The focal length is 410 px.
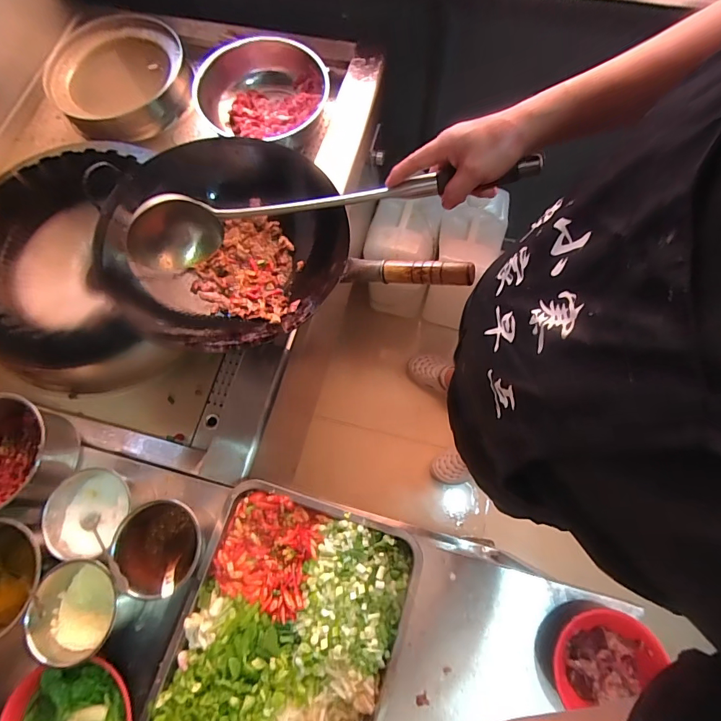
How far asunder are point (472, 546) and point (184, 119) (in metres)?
1.326

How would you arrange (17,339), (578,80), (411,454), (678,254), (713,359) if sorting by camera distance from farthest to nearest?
(411,454), (17,339), (578,80), (678,254), (713,359)

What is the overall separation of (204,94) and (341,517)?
937 millimetres

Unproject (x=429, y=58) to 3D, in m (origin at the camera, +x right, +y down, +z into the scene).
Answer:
(0.151, -0.654, 0.854)

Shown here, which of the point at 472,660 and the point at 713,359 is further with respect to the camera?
the point at 472,660

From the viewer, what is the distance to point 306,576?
562 mm

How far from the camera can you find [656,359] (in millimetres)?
193

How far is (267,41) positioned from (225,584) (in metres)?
1.053

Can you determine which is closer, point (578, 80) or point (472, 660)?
point (578, 80)

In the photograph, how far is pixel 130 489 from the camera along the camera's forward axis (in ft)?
2.078

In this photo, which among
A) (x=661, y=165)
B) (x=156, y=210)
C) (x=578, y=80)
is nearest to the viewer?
(x=661, y=165)

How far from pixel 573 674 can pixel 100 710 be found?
0.601m

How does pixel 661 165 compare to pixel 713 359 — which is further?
pixel 661 165

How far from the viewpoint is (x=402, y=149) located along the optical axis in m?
1.066

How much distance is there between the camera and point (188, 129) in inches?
38.32

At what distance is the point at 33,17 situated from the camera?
1106mm

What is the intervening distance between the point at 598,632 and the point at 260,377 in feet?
2.073

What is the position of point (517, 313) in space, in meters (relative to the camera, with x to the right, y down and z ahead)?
(0.125, -0.038, 0.316)

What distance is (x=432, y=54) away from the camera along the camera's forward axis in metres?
0.846

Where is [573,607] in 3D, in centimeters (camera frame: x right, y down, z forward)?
(29.3, 33.8, 55.6)

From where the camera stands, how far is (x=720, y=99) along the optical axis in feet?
0.630

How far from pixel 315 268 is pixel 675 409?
0.600 m

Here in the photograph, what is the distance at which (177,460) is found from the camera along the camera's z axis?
27.06 inches
